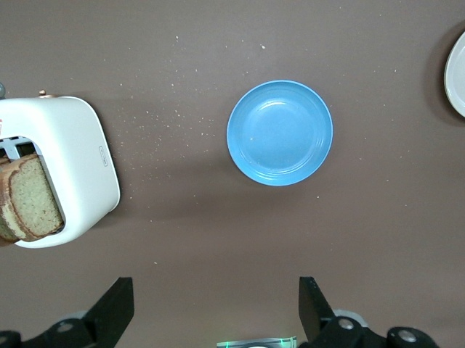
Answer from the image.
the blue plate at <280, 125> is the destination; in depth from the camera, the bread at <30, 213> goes farther
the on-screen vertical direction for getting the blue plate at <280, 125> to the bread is down
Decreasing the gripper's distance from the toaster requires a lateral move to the left.
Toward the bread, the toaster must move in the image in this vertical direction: down.
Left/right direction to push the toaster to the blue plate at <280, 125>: right.
